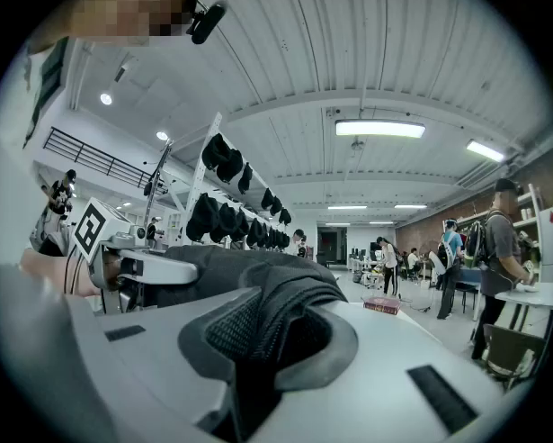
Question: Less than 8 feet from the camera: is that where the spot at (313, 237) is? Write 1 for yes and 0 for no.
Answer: 0

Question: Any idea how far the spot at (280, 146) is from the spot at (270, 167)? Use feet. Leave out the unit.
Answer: 2.4

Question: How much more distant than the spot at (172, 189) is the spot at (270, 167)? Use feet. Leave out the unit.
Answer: 7.3

